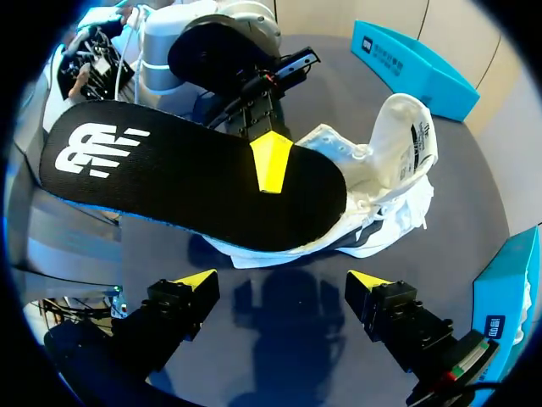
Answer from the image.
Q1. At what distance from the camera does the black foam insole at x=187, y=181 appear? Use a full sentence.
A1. Relative to the camera, the black foam insole at x=187, y=181 sits at a depth of 8.0 centimetres.

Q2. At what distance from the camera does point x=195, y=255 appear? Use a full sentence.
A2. Relative to the camera, point x=195, y=255 sits at a depth of 21.6 centimetres.

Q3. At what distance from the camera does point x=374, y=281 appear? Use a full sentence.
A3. Relative to the camera, point x=374, y=281 sits at a depth of 8.3 centimetres.

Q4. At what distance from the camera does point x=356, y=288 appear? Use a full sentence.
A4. Relative to the camera, point x=356, y=288 sits at a depth of 9.1 centimetres.

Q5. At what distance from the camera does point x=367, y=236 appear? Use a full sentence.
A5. Relative to the camera, point x=367, y=236 sits at a depth of 16.9 centimetres.

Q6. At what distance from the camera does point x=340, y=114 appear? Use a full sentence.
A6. Relative to the camera, point x=340, y=114 sits at a depth of 29.0 centimetres.

